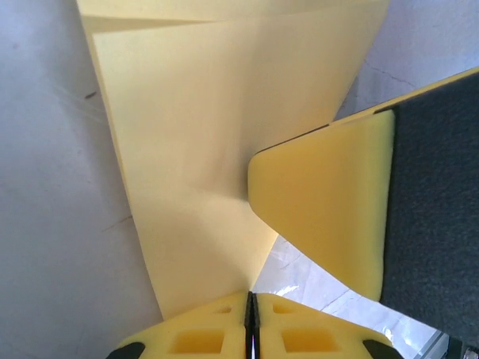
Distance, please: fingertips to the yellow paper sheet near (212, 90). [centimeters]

6.3 centimeters.

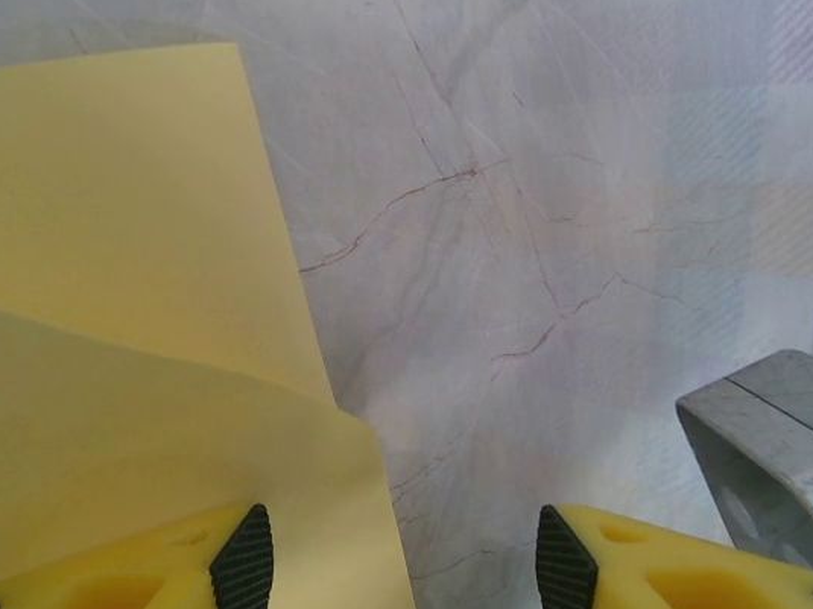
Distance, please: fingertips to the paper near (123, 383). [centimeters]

4.7 centimeters.

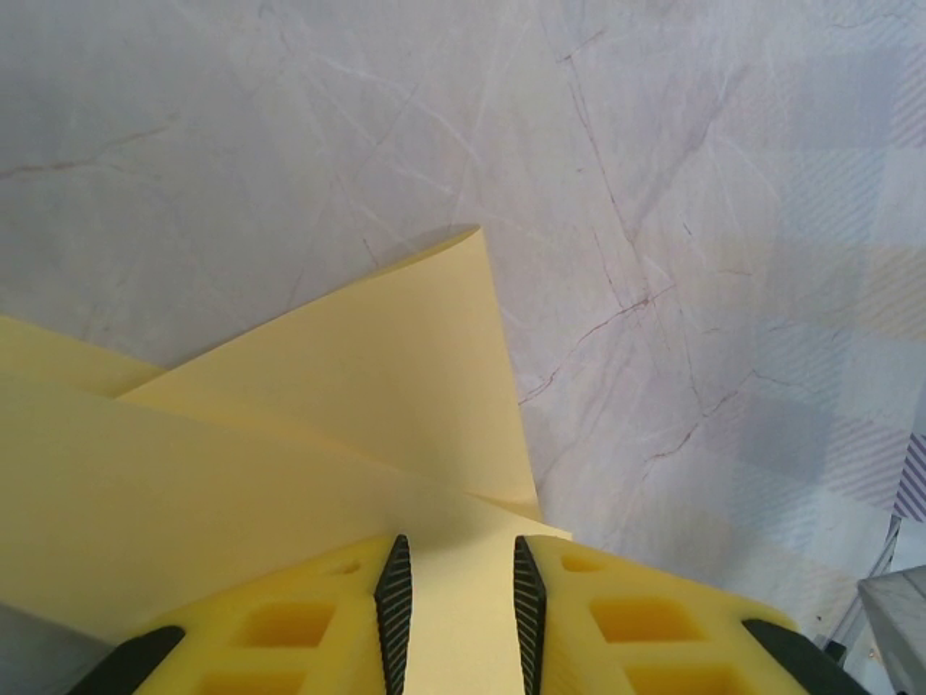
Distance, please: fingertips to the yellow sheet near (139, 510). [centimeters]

4.9 centimeters.

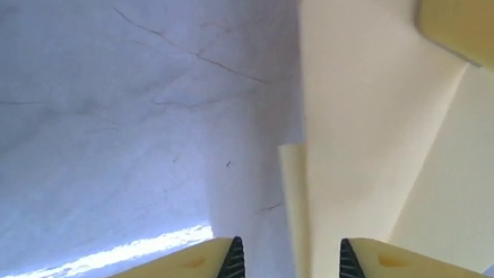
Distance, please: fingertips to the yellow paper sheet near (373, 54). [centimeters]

7.2 centimeters.

